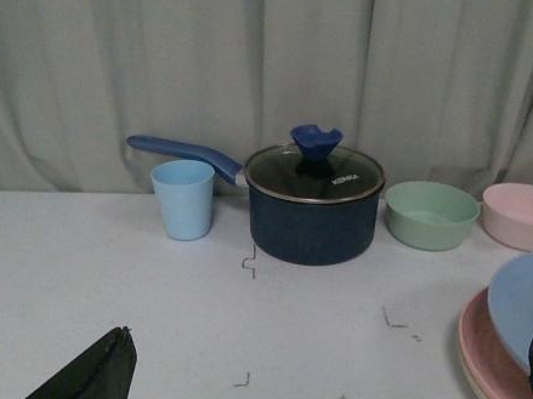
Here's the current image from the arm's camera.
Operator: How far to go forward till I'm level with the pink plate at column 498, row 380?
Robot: about 21.0 centimeters
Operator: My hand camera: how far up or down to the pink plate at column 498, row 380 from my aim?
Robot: down by 24.2 centimeters
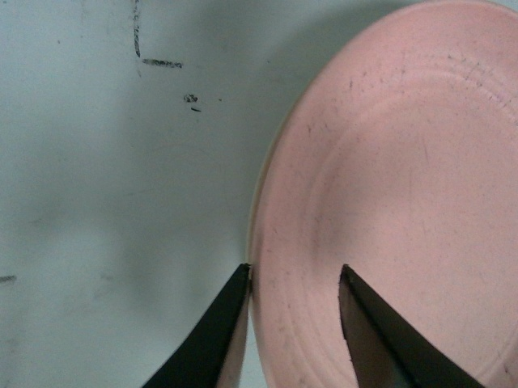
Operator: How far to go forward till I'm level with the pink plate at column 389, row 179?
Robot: about 5.9 centimeters
